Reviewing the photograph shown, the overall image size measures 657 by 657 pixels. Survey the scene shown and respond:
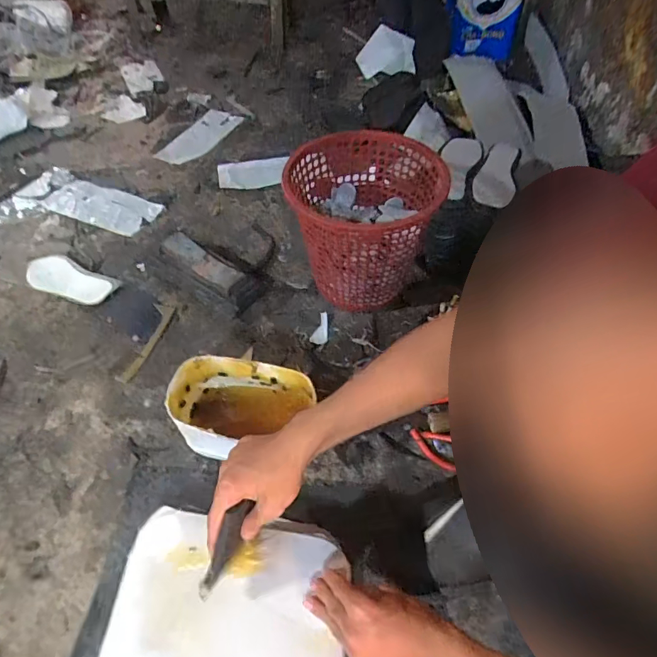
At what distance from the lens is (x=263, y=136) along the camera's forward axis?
1.259m

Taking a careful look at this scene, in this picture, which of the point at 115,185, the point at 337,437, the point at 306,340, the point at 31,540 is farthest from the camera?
the point at 115,185

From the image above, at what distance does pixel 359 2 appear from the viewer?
1.654m

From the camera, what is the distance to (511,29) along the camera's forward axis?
140.9 cm

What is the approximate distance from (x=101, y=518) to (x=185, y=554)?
0.578ft

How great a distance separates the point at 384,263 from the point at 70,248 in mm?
701

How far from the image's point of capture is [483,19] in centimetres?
139.8

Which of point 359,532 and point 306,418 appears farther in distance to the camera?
point 359,532

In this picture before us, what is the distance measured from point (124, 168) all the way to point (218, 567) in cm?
106.3

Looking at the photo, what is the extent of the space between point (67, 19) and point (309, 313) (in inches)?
67.99

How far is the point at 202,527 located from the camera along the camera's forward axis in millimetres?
549

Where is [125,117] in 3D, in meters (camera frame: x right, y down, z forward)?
(-0.620, -0.645, 1.356)

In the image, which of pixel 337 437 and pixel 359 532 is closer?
pixel 337 437

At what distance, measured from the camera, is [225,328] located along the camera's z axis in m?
0.824

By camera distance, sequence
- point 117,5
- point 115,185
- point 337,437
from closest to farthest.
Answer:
point 337,437 < point 115,185 < point 117,5

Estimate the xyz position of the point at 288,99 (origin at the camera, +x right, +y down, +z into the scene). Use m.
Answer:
(-0.129, -0.741, 1.433)

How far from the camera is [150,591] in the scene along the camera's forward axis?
1.668 ft

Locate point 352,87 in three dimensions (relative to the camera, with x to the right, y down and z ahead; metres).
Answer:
(0.079, -0.781, 1.439)

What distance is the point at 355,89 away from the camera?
1.430 m

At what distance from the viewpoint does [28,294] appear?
34.60 inches

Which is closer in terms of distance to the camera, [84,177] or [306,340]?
[306,340]

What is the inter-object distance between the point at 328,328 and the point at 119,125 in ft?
3.299

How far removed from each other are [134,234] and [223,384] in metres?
0.506
